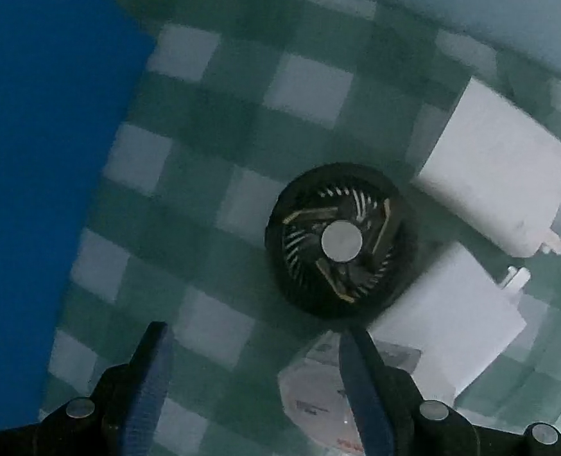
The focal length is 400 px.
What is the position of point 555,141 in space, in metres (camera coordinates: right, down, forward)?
(0.111, -0.035, 0.129)

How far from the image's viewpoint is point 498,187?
13.3 cm

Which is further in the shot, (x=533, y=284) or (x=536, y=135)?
(x=533, y=284)

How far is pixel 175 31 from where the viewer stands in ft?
0.614

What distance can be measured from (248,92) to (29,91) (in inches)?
3.87

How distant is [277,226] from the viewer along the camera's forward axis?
14.9 centimetres

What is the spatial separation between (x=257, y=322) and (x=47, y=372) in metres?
0.133

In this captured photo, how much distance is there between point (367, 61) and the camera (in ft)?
0.559

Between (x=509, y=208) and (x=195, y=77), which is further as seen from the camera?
(x=195, y=77)

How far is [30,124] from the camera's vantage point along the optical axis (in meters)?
0.127

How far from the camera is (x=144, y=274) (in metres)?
0.184

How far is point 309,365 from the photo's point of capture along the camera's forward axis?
0.133 metres

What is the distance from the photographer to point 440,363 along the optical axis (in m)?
0.131

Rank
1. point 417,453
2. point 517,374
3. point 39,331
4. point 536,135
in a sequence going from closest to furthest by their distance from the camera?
point 417,453
point 536,135
point 517,374
point 39,331

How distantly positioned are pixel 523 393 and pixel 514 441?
108mm

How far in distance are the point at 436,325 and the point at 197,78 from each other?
15.5 centimetres

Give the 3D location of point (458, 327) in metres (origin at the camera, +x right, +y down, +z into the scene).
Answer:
(0.067, 0.036, 0.134)
